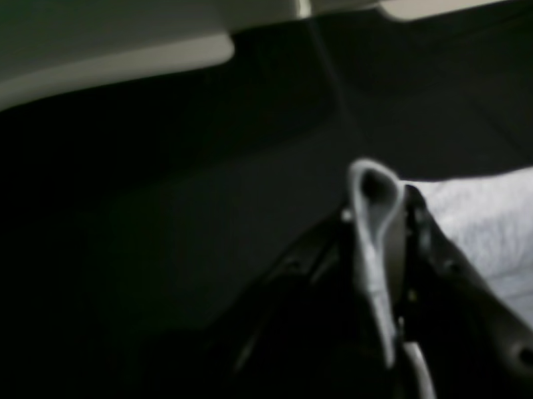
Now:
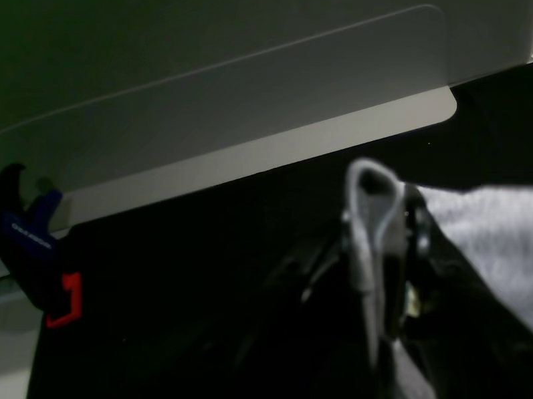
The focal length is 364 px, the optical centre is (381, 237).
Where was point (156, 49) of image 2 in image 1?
out of view
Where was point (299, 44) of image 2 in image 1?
out of view
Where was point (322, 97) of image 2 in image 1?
[94, 32]
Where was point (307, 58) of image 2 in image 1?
out of view
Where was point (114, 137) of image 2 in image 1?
out of view
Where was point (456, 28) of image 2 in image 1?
out of view
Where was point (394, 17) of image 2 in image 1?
out of view
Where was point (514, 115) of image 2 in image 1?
[285, 60]
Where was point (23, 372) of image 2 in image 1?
out of view
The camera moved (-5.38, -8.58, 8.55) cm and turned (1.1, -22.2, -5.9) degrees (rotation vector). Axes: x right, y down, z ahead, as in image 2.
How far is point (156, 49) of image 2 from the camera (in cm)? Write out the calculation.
In image 1: out of view, so can't triangulate
Depth ≈ 31.2 cm
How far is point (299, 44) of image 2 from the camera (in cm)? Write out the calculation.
In image 1: out of view, so can't triangulate
Depth ≈ 33.3 cm
